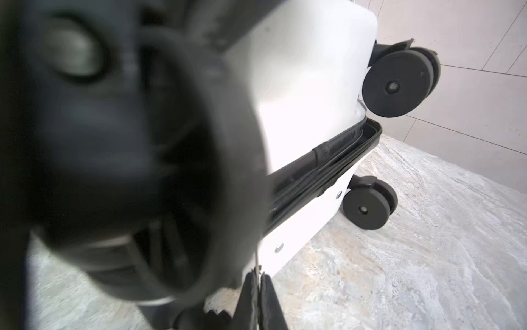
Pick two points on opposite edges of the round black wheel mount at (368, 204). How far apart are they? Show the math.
True size ~ 5.7 cm
Endpoints: (355, 224), (378, 191)
Size in the image = sqrt((378 - 355)**2 + (224 - 191)**2) = 40 px
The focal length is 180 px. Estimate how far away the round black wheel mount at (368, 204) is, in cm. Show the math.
Depth = focal length * true size / size in the image = 180 * 5.7 / 40 = 25.6 cm
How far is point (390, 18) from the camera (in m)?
0.500
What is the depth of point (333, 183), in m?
0.154
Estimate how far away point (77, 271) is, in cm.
19.9
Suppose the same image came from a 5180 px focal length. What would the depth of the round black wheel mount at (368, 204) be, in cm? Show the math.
Depth = focal length * true size / size in the image = 5180 * 5.7 / 40 = 738.1 cm
